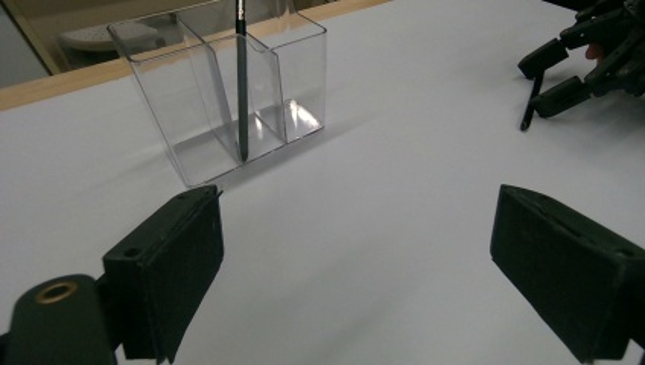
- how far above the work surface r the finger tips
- 9.4 centimeters
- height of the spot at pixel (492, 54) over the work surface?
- 0.0 centimeters
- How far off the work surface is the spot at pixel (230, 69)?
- 8.1 centimeters
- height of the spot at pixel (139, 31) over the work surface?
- 9.5 centimeters
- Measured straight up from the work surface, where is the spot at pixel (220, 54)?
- 9.1 centimeters
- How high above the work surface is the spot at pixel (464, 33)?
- 0.0 centimeters
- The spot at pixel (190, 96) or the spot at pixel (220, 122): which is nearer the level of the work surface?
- the spot at pixel (220, 122)
